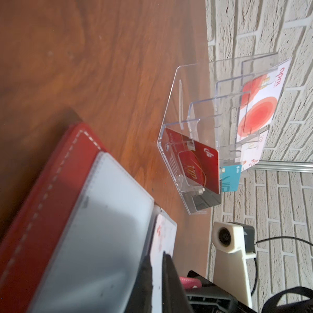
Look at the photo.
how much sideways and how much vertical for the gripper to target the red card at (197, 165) Right by 0.042 m / up by 0.006 m
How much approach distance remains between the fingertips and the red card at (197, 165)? Approx. 0.095 m
